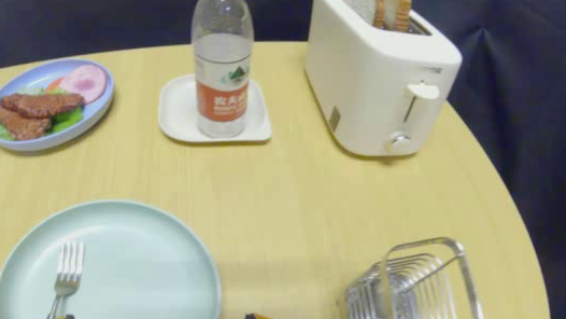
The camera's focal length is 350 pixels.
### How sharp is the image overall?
Slightly soft and grainy

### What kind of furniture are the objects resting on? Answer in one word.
Table

### What distance is the spot at column 369, row 72 from the camera at, in cm?
33.7

### Which one is farther, camera-wise: the spot at column 36, row 137 or the point at column 109, row 296?
spot at column 36, row 137

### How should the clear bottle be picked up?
Grip it gently around its middle and keep it upright so that it doesn't tip or get crushed.

